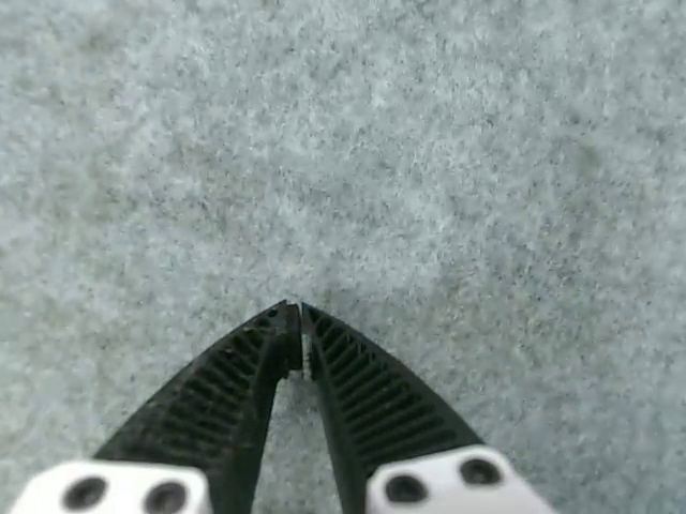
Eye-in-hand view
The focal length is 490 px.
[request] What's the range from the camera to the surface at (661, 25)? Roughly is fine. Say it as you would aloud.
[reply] Fifteen centimetres
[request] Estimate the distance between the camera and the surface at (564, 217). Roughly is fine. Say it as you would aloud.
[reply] Fifteen centimetres
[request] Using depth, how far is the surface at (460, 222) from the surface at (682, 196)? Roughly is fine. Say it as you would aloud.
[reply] Seven centimetres
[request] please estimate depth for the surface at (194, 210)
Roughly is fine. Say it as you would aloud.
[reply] Fourteen centimetres
